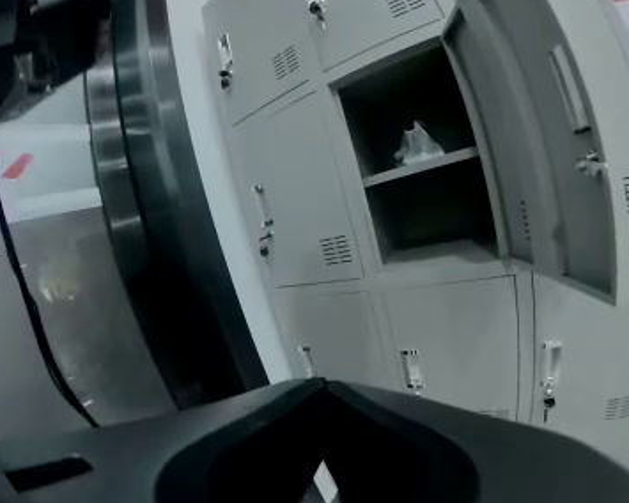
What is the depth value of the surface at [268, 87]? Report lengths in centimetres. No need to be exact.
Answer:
58
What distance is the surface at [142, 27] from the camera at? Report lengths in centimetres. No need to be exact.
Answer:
53
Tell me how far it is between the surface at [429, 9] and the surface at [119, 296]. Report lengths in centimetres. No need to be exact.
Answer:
96
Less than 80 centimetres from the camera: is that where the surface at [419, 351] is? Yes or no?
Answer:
yes
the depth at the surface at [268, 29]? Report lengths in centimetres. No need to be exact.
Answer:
54
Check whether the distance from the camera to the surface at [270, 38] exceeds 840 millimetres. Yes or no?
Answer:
no
